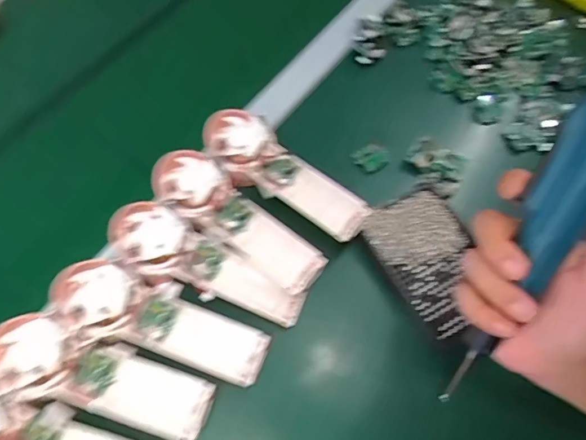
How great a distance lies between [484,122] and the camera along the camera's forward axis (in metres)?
0.499

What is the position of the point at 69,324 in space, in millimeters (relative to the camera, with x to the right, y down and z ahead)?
(-187, 87, 349)

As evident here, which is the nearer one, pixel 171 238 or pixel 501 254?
pixel 501 254

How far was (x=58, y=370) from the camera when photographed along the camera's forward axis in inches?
13.13

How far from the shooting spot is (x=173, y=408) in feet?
1.077

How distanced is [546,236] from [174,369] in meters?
0.283

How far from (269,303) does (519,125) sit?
0.338 m

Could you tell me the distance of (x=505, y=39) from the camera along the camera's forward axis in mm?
512

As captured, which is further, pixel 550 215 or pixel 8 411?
pixel 8 411

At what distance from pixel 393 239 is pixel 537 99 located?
0.250m

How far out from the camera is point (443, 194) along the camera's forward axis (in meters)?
0.439

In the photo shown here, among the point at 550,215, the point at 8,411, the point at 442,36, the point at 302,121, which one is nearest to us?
the point at 550,215

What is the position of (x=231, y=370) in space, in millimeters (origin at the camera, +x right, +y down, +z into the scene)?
(-51, 122, 347)

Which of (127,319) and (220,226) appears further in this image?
(220,226)

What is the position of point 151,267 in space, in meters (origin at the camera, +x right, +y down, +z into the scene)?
(-0.125, 0.042, 0.372)

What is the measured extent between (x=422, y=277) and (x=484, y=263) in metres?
0.118

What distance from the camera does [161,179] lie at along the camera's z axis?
0.400 m

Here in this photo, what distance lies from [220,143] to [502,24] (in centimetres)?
37.2

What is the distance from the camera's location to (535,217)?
0.918 ft

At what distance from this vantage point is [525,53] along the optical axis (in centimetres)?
50.9

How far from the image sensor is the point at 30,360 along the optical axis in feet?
1.089

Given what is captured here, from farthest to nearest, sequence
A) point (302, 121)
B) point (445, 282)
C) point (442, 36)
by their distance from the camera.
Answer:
point (302, 121)
point (442, 36)
point (445, 282)

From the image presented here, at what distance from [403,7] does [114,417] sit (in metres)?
0.551
